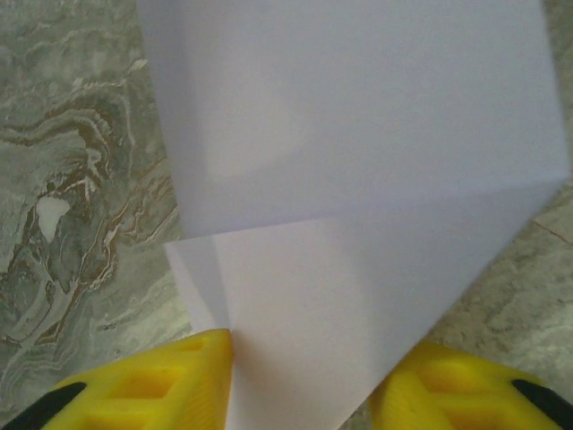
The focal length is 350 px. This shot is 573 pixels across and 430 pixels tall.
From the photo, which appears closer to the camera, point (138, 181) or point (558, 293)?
point (558, 293)

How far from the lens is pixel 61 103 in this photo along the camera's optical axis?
0.147 m

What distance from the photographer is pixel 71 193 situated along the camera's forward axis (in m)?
0.146

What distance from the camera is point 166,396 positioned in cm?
6.1

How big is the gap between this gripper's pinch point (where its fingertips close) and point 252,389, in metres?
0.017

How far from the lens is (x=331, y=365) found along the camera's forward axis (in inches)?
3.18

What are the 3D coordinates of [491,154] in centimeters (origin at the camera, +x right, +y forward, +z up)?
(4.6, 7.9, 1.4)

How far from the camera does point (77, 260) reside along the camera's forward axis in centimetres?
14.6

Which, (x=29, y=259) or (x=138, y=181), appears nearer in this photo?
(x=138, y=181)

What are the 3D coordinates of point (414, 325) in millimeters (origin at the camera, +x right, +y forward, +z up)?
(26, 73, -23)

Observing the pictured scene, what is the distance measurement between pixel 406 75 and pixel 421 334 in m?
0.061

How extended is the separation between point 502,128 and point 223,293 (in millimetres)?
85

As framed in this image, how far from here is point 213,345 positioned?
0.080 metres

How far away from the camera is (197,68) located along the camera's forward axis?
116mm

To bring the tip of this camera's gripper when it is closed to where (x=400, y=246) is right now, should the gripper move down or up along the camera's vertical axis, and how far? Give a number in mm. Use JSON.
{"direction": "up", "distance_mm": 28}

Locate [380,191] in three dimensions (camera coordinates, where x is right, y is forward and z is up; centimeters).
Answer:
(2.3, 9.0, 0.6)

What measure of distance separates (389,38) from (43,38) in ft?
0.487

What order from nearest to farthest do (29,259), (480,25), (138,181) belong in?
(480,25) < (138,181) < (29,259)

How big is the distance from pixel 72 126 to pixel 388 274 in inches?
5.51

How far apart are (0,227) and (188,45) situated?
13.2cm

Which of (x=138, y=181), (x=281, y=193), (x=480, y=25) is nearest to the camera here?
(x=480, y=25)

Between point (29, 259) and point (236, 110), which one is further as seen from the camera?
point (29, 259)

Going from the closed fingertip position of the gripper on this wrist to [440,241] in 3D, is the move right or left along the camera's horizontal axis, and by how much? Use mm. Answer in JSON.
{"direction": "right", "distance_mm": 30}

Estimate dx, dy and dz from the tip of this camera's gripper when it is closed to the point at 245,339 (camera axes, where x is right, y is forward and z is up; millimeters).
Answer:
(-14, 3, 1)

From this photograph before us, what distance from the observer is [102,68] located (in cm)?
13.7

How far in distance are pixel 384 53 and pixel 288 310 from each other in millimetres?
70

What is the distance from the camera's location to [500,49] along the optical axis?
0.260 ft
